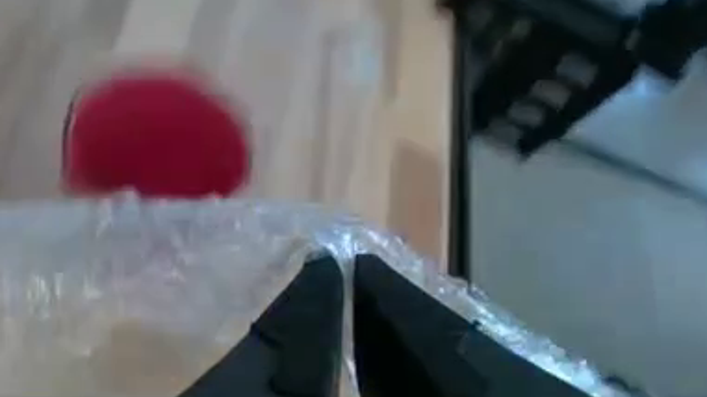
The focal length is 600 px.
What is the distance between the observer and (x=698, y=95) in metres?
2.35

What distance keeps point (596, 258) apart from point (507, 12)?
1.24 metres

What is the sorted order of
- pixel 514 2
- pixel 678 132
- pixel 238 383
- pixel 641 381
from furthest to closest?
pixel 678 132 → pixel 641 381 → pixel 514 2 → pixel 238 383

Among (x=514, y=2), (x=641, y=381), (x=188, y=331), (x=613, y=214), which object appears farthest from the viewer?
(x=613, y=214)

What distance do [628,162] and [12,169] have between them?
195.3cm

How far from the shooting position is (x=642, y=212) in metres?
1.88

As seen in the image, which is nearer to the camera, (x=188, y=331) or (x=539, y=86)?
(x=188, y=331)

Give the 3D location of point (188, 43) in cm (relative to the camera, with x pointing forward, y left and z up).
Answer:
(43.6, 12.4, 11.6)

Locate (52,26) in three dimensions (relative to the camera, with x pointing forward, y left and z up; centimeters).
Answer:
(39.3, 20.8, 11.9)

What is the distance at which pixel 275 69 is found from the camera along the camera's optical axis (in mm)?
461

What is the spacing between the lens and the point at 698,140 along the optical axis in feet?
7.23

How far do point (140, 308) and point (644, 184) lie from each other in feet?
6.30

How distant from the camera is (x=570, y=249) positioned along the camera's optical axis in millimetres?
1676

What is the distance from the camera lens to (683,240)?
1.90 meters

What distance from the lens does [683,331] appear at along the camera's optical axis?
1.71 metres

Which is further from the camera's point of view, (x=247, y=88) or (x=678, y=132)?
(x=678, y=132)

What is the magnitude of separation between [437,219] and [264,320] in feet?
1.28

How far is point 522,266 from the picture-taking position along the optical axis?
1573 millimetres

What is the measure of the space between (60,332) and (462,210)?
0.30 metres

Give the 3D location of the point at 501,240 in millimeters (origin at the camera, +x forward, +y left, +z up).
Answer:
(1590, -375, -106)

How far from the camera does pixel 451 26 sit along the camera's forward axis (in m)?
0.58

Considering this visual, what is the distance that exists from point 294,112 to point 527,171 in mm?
1408
